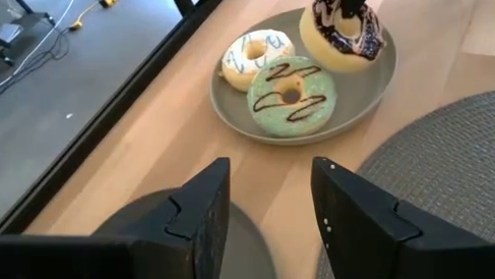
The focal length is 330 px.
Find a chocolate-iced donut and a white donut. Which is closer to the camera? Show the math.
Chocolate-iced donut: pixel (343, 41), depth ≈ 29.0 cm
White donut: pixel (261, 46), depth ≈ 37.4 cm
Compare the depths: 29.0 < 37.4
Closer to the camera: chocolate-iced donut
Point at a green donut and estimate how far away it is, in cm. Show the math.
Position in the image: (293, 94)
Edges: (261, 128), (321, 68)
Apparent span = √((321 − 261)² + (128 − 68)²) = 85 px
Physical span ≈ 7.9 cm
Distance = focal length × physical span ÷ apparent span = 330 × 7.9 ÷ 85 = 30.7 cm
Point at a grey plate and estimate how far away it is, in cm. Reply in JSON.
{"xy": [363, 85], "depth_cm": 32.0}
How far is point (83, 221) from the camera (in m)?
0.338
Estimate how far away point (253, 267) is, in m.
0.250
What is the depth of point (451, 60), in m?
0.307
